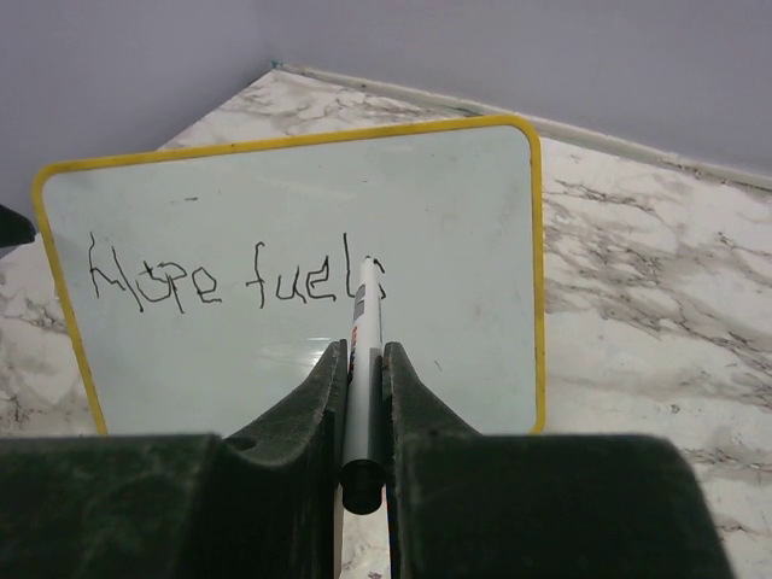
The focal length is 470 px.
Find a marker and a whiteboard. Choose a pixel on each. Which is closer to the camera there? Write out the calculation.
Marker: at (363, 475), depth: about 9.4 cm
Whiteboard: at (205, 264), depth: about 28.7 cm
Depths: 9.4 < 28.7
Closer to the camera: marker
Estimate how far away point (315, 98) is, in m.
0.663
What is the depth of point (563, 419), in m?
0.346
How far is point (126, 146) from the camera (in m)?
0.616
